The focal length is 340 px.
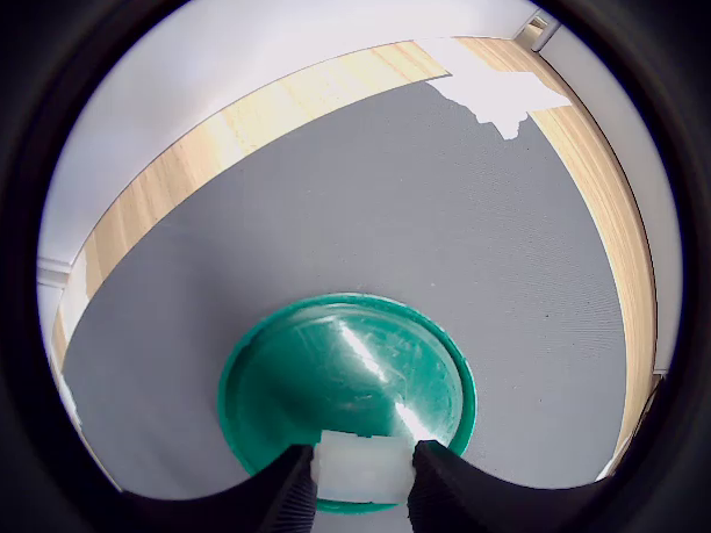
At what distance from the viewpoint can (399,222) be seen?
11.0 centimetres

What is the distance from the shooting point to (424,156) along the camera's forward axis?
0.11 metres

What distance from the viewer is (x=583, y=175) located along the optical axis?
0.12m

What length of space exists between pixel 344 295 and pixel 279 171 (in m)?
0.05

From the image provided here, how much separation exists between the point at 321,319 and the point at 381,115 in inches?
3.15

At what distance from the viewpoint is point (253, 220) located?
0.11m

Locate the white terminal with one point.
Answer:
[364,465]

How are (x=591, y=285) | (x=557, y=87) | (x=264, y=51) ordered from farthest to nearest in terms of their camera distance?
(x=557, y=87)
(x=591, y=285)
(x=264, y=51)

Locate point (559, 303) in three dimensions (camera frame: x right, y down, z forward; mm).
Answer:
(86, 15, 112)

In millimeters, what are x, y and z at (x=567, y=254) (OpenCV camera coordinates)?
(94, -6, 115)

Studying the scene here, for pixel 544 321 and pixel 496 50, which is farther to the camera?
pixel 496 50

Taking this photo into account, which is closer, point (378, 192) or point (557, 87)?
point (378, 192)

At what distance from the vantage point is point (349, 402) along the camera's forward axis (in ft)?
0.32

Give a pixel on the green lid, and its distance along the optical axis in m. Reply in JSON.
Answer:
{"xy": [346, 371], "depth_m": 0.098}

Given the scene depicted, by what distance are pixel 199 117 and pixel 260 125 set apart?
3.1 cm

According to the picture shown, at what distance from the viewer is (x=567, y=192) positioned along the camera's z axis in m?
0.12

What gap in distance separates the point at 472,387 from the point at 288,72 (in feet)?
0.47

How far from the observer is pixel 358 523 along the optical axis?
0.09 meters

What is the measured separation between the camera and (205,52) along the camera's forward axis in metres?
0.07
